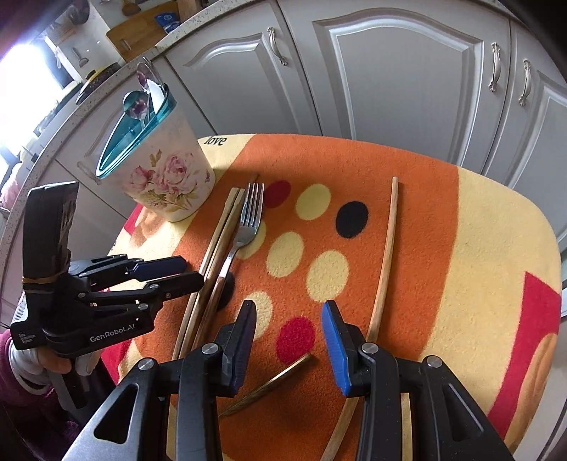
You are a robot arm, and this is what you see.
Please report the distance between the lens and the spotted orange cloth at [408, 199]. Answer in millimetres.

165 mm.

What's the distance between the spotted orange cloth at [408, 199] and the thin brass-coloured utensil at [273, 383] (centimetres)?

18.3 cm.

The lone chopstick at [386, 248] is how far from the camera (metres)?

0.152 m.

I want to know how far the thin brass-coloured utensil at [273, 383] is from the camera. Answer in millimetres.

135 mm.

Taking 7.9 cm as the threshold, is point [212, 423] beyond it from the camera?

No.

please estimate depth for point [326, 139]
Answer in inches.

9.0 in.

